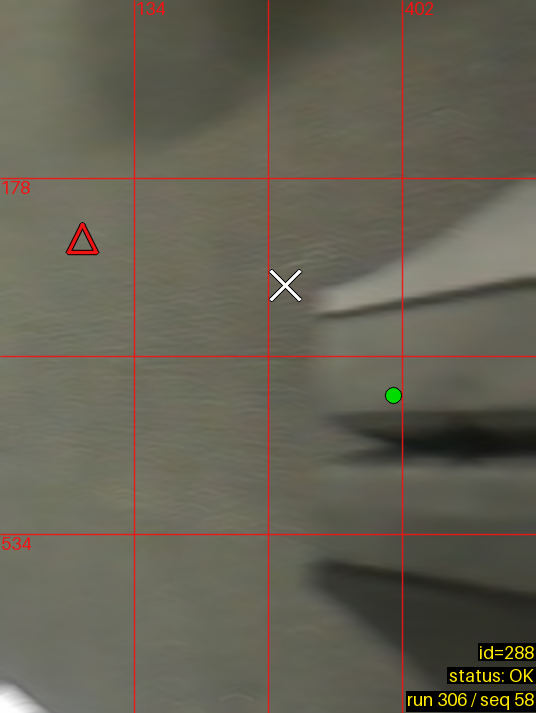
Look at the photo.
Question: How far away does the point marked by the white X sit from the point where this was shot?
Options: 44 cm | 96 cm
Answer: 44 cm

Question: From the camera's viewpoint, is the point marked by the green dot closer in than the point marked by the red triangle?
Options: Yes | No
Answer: Yes

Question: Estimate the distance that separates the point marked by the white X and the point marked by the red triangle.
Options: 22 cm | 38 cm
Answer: 22 cm

